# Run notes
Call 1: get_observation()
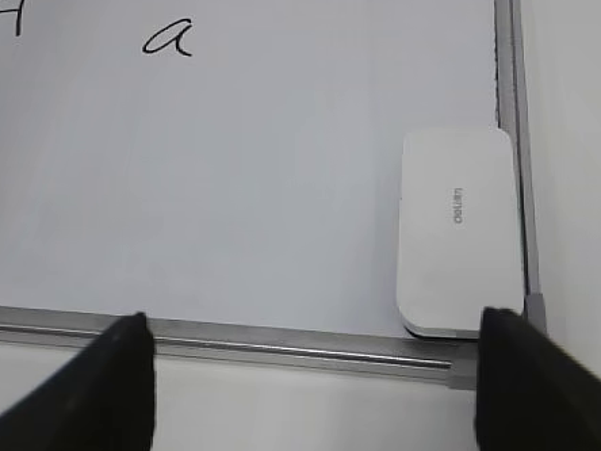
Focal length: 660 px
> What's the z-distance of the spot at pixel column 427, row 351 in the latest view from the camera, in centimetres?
34.3 centimeters
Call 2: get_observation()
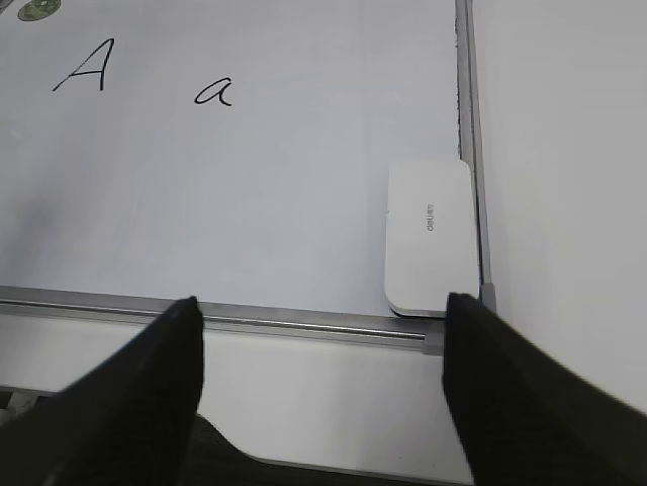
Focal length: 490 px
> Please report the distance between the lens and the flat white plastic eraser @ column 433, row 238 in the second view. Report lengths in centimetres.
34.7 centimeters
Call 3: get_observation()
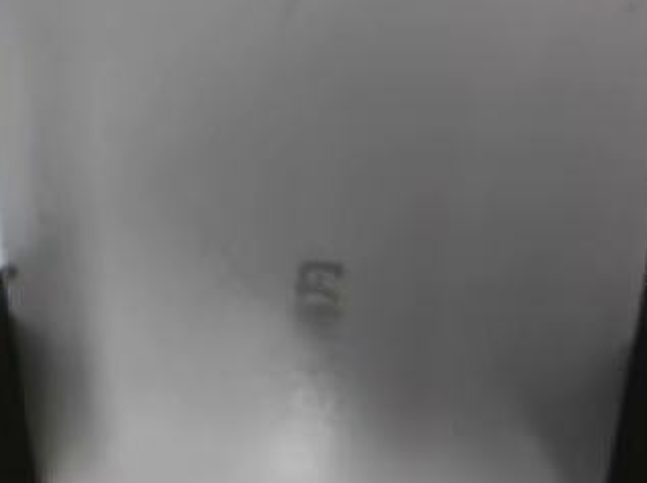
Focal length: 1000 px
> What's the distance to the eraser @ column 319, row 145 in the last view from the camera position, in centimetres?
9.6 centimeters
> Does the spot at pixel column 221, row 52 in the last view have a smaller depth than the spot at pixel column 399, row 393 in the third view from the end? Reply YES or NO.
YES
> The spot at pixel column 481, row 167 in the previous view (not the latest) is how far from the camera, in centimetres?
42.3 centimeters
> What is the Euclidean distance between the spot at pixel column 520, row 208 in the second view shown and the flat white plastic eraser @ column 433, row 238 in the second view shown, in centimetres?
10.0 centimeters
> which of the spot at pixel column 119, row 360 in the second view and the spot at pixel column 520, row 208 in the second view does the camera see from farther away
the spot at pixel column 520, row 208 in the second view
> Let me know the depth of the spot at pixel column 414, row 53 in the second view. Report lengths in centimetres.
51.8 centimeters
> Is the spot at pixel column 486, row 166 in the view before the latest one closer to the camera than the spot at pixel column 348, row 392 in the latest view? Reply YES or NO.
NO
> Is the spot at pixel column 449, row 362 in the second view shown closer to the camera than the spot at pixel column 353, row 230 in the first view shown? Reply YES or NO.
YES
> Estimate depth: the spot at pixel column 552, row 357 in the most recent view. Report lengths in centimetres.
10.5 centimeters
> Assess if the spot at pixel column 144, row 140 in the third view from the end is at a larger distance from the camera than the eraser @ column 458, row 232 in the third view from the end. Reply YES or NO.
YES
